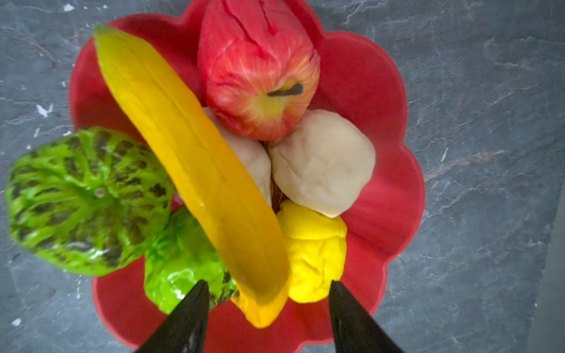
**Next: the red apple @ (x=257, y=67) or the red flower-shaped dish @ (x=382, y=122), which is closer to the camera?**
The red apple

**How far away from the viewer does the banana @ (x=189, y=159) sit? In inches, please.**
3.3 in

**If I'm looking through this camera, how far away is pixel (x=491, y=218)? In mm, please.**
220 mm

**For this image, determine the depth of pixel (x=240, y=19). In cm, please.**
8.7 cm

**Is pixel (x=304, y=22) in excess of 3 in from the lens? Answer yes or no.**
Yes

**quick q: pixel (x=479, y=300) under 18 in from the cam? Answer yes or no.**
Yes

